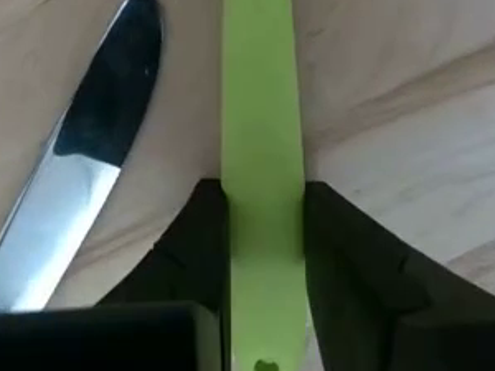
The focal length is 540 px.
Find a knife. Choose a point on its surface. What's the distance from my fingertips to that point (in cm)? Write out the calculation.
Where the fingertips would meet: pixel (266, 201), depth ≈ 11.0 cm
Knife: pixel (68, 183), depth ≈ 7.6 cm
Ahead = object depth − fingertip depth = 7.6 − 11.0 = -3.4 cm
Right of the fingertips ≈ -3.1 cm
Down from the fingertips ≈ -0.8 cm
Total distance = √(ahead² + right² + down²) = √((-3.4)² + (-3.1)² + (-0.8)²) = 4.7 cm
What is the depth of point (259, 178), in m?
0.077
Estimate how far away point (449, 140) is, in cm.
7.9
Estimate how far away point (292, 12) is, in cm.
7.0
